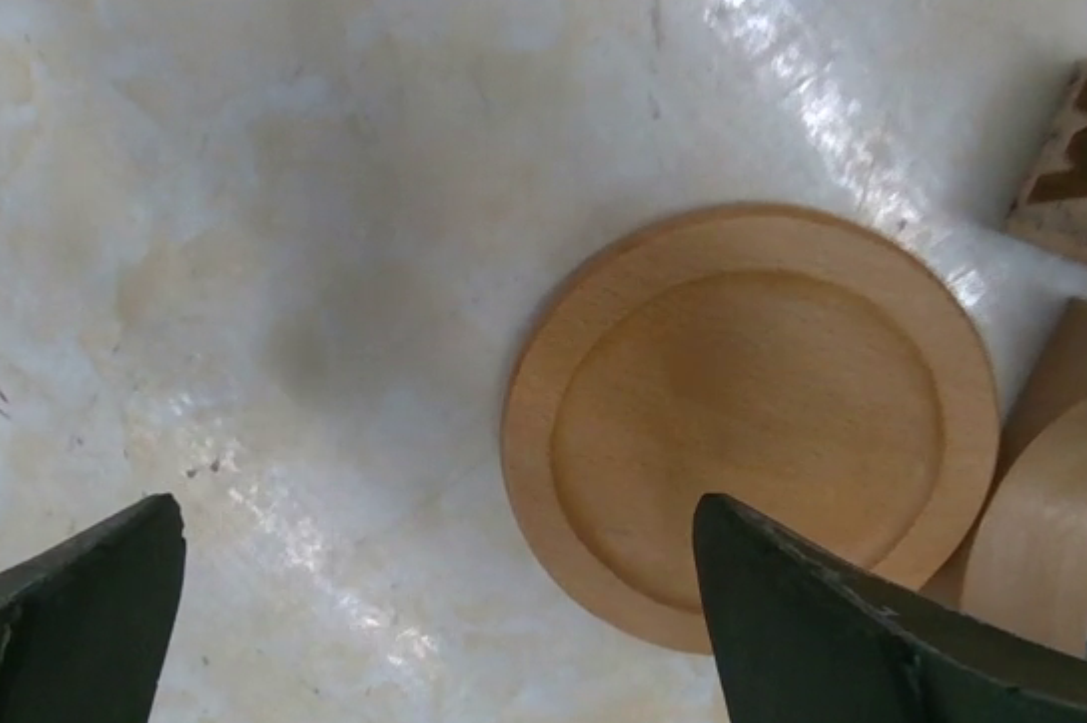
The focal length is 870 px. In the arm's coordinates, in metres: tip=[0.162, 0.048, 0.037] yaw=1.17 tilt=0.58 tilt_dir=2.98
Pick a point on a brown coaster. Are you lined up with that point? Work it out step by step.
Brown coaster: pixel (758, 364)
Spot straight below the gripper: (461, 454)
Offset right in the picture ≈ 0.054 m
Offset up in the picture ≈ 0.023 m
Picture right, in the arm's axes = (cos(yaw), sin(yaw)) = (cos(1.17), sin(1.17)) = (0.390, 0.921)
Picture up, in the arm's axes = (-sin(yaw), cos(yaw)) = (-0.921, 0.390)
Move = offset right × picture right + offset up × picture up = 0.054 × (0.390, 0.921) + 0.023 × (-0.921, 0.390) = (0.000, 0.059) m
Goal = tip + move = (0.162, 0.048) + (0.000, 0.059) = (0.162, 0.107) m
Length of the move = √(0.000² + 0.059²) = 0.059 m
Lined up (within 0.02 m)? 0.059 ≥ 0.02, so no
